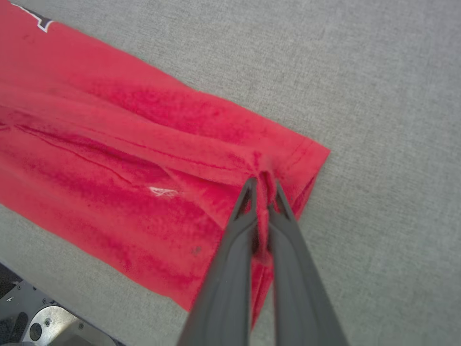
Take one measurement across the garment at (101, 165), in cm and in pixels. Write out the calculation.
Actual size ≈ 13.9 cm
Edges: (67, 240), (148, 65)
Size in the image = √((148 - 67)² + (240 - 65)²) = 193 px
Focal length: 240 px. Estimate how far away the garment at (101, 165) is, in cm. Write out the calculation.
Depth = focal length × actual size / size in the image = 240 × 13.9 / 193 = 17.3 cm
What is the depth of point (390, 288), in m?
0.139
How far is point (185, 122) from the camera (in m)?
0.161
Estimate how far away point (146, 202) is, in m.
0.157
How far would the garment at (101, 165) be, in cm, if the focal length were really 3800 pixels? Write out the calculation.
Depth = focal length × actual size / size in the image = 3800 × 13.9 / 193 = 273.7 cm
